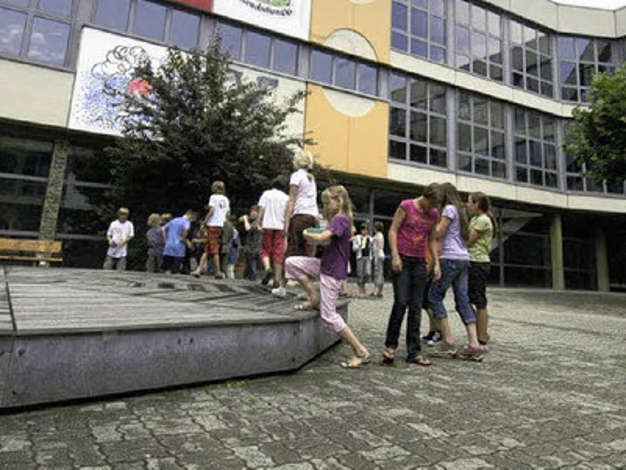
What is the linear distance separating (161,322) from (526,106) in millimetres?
21887

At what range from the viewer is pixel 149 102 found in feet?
37.2

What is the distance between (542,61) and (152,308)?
23.9m

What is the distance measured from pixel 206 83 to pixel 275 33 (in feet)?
17.6

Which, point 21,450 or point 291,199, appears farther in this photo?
point 291,199

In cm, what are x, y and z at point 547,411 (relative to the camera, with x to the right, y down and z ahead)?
(146, 111, 290)

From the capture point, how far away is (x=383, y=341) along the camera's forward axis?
5217 millimetres

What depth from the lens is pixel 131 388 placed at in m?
2.67

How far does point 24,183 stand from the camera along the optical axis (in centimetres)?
1223

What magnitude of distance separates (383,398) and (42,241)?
11.2m

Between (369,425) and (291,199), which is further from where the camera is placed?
(291,199)

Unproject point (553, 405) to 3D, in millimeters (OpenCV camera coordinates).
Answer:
(1577, 1119, 3040)

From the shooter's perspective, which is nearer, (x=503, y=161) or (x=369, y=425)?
(x=369, y=425)

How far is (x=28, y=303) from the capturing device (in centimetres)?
327

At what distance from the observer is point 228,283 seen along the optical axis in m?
7.02

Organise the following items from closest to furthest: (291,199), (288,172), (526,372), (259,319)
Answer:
(259,319)
(526,372)
(291,199)
(288,172)

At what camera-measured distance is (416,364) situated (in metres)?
4.08

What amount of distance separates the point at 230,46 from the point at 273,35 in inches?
67.6

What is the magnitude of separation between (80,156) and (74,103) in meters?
1.51

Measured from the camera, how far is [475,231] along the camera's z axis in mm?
4932

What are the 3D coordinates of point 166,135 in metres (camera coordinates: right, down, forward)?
(-3.57, -2.42, 10.84)

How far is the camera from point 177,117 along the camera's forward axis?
11122 millimetres

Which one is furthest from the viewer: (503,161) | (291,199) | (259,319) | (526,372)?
(503,161)
